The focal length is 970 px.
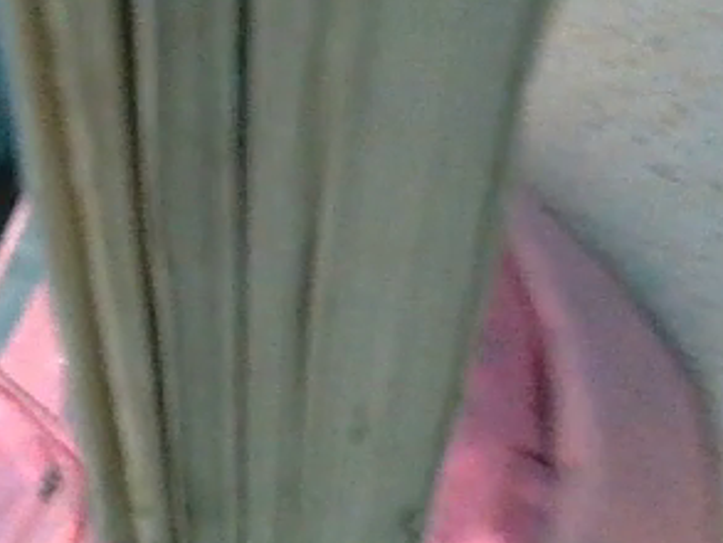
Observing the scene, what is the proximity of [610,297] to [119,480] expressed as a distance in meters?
0.290

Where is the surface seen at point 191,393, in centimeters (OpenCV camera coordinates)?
(-0.9, 0.7, 5.1)

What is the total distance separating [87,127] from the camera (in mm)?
48

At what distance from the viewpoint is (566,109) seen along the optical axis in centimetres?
40.2

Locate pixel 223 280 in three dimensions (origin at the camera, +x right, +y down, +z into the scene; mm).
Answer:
(-7, 0, 51)

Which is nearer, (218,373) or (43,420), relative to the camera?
(218,373)

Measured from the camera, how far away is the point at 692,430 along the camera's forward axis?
1.054ft

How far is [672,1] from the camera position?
0.384 metres

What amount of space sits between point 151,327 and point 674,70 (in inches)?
14.01

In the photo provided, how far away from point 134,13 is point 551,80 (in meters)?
0.380

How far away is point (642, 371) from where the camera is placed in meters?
0.311

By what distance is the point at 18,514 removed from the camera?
1.506ft

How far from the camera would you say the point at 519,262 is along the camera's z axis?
32.7cm

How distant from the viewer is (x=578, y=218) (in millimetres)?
383

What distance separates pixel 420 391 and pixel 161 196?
0.058ft

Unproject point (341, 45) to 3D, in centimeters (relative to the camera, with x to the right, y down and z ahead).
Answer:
(-0.1, -1.1, 4.9)

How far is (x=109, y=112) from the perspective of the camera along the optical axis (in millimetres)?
48

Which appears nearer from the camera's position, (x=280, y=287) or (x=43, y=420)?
(x=280, y=287)

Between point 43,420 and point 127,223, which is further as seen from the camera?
point 43,420
